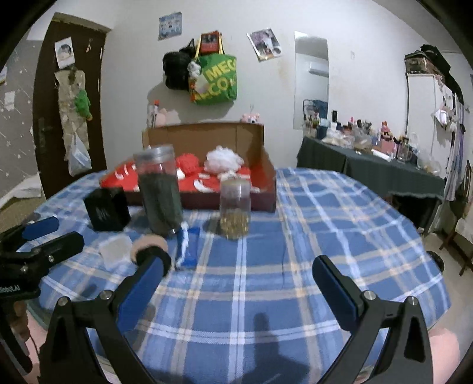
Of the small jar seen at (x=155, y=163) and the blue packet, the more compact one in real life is the blue packet.
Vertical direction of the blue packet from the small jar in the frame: down
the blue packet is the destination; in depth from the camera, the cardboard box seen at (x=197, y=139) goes closer
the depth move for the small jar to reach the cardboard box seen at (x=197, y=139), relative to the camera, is farther
